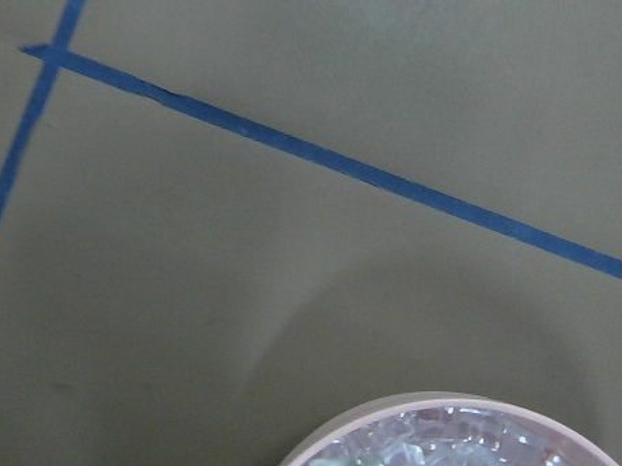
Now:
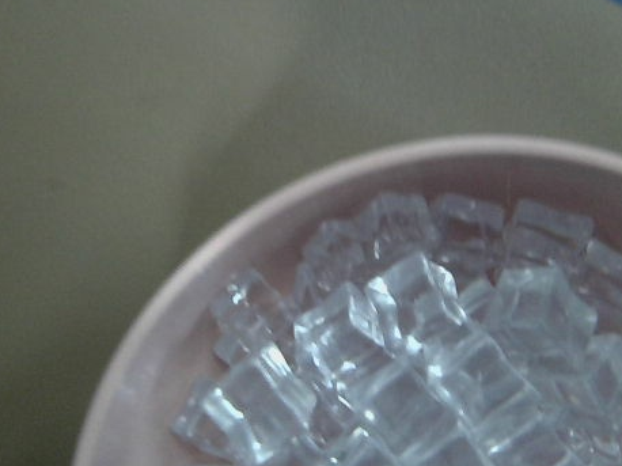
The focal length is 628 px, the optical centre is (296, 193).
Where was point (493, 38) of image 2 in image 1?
[439, 268]
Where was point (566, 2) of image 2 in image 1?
[485, 241]
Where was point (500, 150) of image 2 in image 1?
[441, 404]
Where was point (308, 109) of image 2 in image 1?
[320, 323]
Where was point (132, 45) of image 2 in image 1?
[198, 289]
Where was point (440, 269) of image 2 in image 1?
[415, 447]
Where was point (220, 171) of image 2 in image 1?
[262, 370]
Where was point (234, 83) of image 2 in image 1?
[268, 310]
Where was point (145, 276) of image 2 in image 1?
[215, 446]
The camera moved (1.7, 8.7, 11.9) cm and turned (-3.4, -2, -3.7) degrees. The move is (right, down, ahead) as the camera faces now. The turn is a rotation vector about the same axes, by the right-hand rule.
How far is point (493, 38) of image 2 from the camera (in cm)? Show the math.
Match in image 1: (439, 268)
Lens distortion: small
Corrected for the turn = (439, 268) rotated by (3.4, 2, 3.7) degrees = (457, 241)
Shift in y = 241 - 38 = 203 px
Pixels from centre = 241 - 193 = 48 px
Depth = (focal length * move down - pixels from centre * move ahead) / shift = (628 * 8.7 - 48 * 11.9) / 203 = (5463.6 - 571.2) / 203 = 4892.4 / 203 = 24.1 cm
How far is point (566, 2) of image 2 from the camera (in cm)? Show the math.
Match in image 1: (485, 241)
Lens distortion: small
Corrected for the turn = (485, 241) rotated by (3.4, 2, 3.7) degrees = (506, 217)
Shift in y = 217 - 2 = 215 px
Pixels from centre = 217 - 193 = 24 px
Depth = (focal length * move down - pixels from centre * move ahead) / shift = (628 * 8.7 - 24 * 11.9) / 215 = (5463.6 - 285.6) / 215 = 5178 / 215 = 24.1 cm
